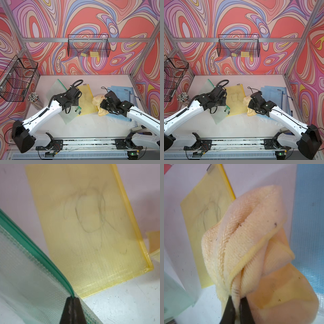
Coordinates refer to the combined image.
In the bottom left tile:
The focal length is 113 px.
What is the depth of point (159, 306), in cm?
28.3
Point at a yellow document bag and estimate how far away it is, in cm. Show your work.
Position in the image: (90, 228)
Edge pixels: (44, 236), (130, 205)
Apparent size = √((130 − 44)² + (236 − 205)²) = 91 px
Real size ≈ 24.8 cm
Depth = focal length × real size ÷ apparent size = 113 × 24.8 ÷ 91 = 30.8 cm
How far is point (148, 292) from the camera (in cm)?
28.5
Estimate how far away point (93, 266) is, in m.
0.283
